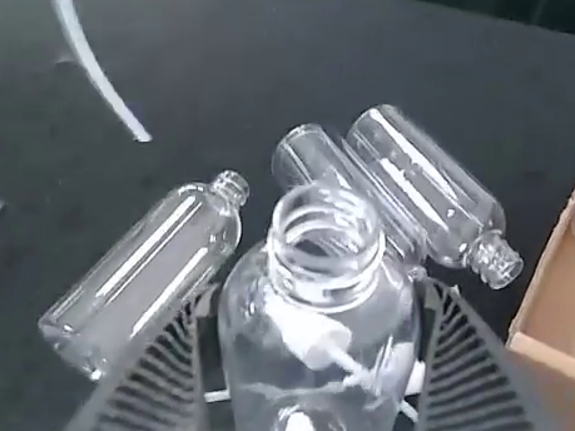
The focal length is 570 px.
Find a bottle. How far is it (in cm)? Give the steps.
Location: (163, 263)
Endpoints: (65, 359), (246, 183)
Size in the image = √((246 − 65)² + (359 − 183)²) = 252 px
True size ≈ 11.9 cm
Depth = focal length × true size ÷ size in the image = 570 × 11.9 ÷ 252 = 26.9 cm
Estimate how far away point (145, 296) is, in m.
0.237
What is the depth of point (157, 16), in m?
0.410
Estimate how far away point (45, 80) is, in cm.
36.3
